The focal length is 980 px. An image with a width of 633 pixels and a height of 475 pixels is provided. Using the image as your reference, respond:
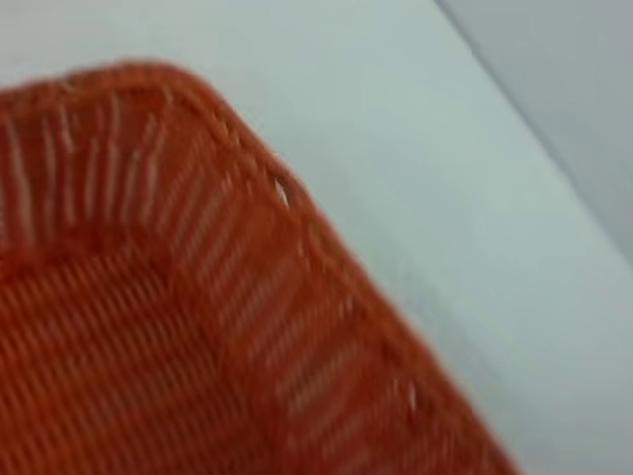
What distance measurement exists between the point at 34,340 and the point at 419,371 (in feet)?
0.569

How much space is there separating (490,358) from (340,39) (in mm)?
252

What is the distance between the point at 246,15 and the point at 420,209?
0.179 metres

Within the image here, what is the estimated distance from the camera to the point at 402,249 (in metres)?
0.565

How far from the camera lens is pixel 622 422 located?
0.537m

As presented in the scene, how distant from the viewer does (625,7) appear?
0.570 metres

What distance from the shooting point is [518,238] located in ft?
1.969

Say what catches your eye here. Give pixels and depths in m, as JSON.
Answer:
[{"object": "orange basket", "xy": [91, 363], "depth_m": 0.455}]

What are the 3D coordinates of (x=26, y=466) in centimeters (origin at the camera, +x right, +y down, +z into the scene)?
(-11.9, 9.5, 42.0)

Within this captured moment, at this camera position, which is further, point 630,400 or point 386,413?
point 630,400

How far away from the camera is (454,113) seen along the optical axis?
0.655 metres

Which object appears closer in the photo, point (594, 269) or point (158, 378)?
point (158, 378)

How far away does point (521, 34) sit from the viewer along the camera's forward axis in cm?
65.2

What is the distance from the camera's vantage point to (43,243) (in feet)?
1.559

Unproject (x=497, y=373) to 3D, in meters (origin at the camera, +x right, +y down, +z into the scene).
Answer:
(0.098, 0.074, 0.531)

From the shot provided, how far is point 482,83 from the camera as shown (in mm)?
683

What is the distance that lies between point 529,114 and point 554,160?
0.036 m

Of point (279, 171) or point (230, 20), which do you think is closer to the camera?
point (279, 171)
